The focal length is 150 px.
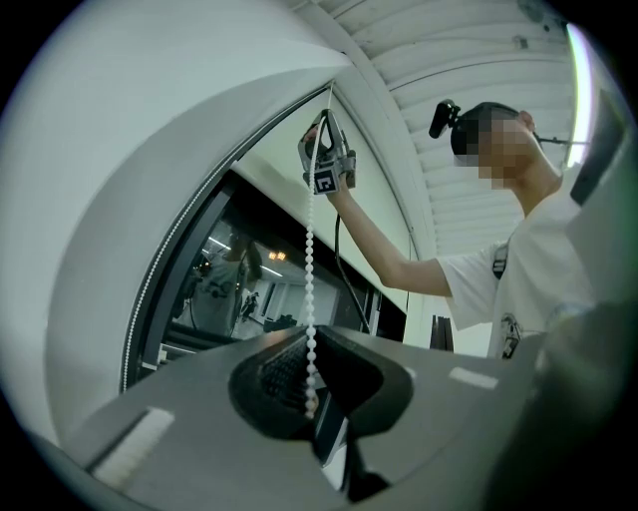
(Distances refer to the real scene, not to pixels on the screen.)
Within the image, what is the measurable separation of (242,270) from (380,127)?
1.22 m

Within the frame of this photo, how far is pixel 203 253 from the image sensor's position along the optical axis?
0.27m

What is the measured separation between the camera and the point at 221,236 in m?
0.30

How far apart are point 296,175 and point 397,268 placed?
357 millimetres

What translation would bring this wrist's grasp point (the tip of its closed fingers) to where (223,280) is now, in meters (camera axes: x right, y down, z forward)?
(-0.210, 0.005, 0.185)

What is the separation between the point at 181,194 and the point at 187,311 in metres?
0.22

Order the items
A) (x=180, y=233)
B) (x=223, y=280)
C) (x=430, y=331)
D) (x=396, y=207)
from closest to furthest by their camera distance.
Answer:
(x=180, y=233) → (x=223, y=280) → (x=396, y=207) → (x=430, y=331)

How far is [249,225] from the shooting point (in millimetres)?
352

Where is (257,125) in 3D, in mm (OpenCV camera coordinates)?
(-157, -341, 312)

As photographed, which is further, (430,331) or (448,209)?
(430,331)

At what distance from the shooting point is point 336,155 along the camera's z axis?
30.3 cm

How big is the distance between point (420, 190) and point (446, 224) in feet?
2.98

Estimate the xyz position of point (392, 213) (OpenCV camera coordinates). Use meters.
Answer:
(0.609, -0.331, 1.121)

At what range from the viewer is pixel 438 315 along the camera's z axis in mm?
2234

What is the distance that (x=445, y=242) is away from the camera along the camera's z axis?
197.2 cm

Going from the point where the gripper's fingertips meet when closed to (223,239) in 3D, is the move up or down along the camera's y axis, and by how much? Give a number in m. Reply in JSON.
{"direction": "up", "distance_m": 0.086}

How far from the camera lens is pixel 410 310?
4.324ft

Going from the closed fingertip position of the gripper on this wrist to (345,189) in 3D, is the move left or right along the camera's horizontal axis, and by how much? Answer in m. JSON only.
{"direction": "right", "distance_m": 0.062}

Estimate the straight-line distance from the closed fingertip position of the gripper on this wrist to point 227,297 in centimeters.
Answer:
28.1

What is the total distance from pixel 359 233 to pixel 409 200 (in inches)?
52.34

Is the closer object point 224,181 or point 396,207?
point 224,181

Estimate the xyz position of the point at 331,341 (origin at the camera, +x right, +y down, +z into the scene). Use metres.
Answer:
(0.009, 0.054, 0.085)

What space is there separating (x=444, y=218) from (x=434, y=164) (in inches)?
32.91

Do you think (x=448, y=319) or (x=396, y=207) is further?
(x=448, y=319)

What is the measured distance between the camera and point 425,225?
1.58 m

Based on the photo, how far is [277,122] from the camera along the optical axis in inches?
13.89

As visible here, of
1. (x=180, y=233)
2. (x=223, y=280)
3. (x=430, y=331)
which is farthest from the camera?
(x=430, y=331)
